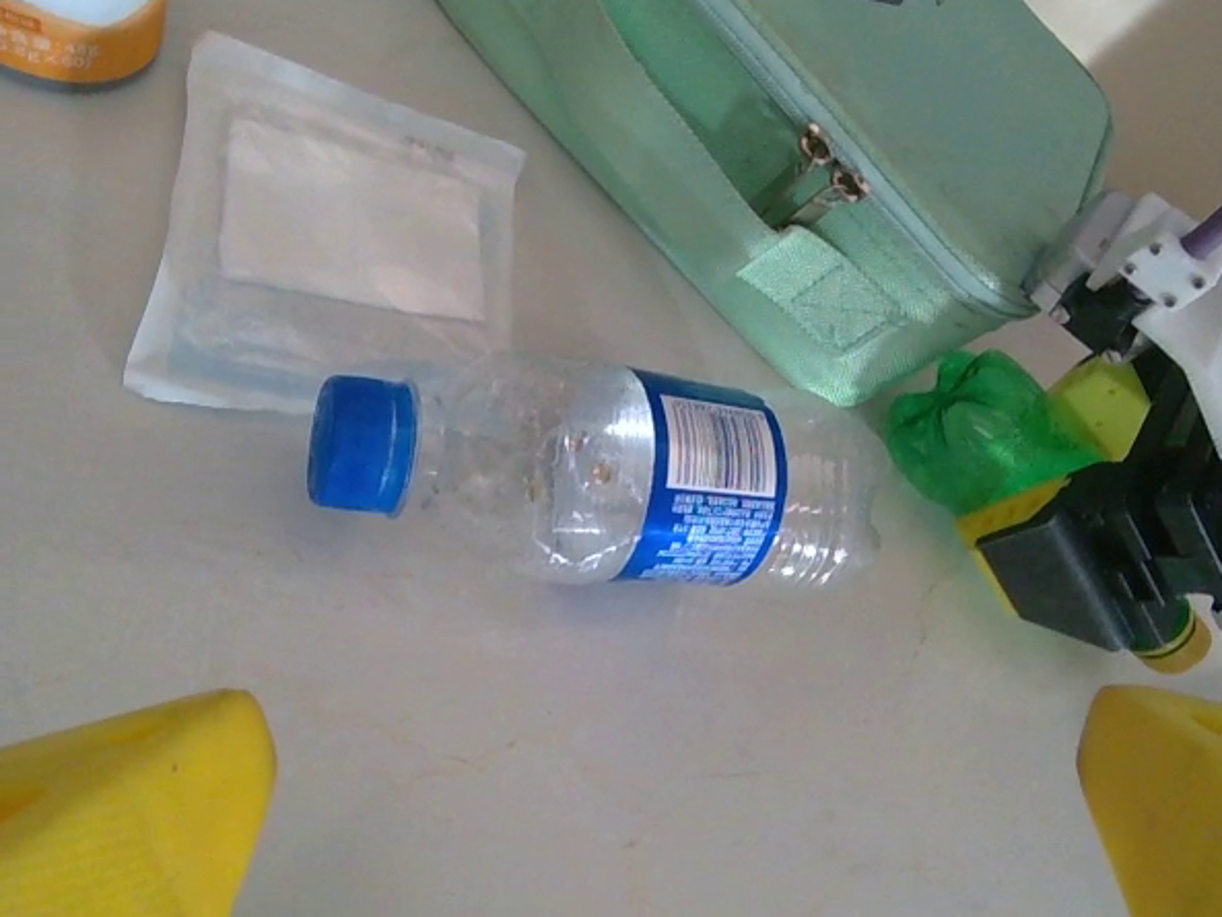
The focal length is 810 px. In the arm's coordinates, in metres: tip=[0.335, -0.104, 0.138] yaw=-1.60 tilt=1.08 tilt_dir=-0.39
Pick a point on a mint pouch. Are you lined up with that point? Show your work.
Mint pouch: pixel (825, 122)
Spot straight below the gripper: (374, 809)
Gap right in the picture ≈ 0.076 m
Gap up in the picture ≈ 0.183 m
Picture right, in the arm's axes = (cos(yaw), sin(yaw)) = (cos(-1.60), sin(-1.60)) = (-0.029, -1.000)
Picture up, in the arm's axes = (-sin(yaw), cos(yaw)) = (1.000, -0.029)
Move = gap right × picture right + gap up × picture up = 0.076 × (-0.029, -1.000) + 0.183 × (1.000, -0.029) = (0.181, -0.081) m
New position = tip + move = (0.335, -0.104) + (0.181, -0.081) = (0.516, -0.185) m
Length of the move = √(0.181² + (-0.081)²) = 0.198 m
Lined up (within 0.02 m)? 0.198 ≥ 0.02, so no
